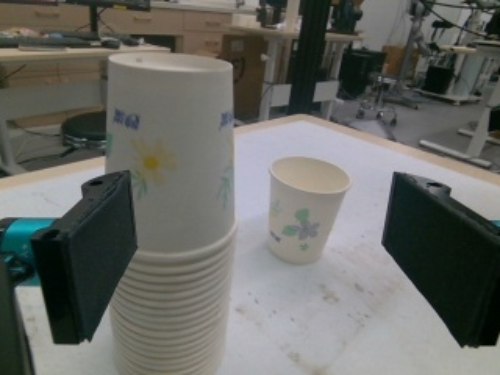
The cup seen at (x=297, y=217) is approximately 5.6 centimetres in width.
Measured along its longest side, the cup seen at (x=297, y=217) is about 9.8 centimetres.
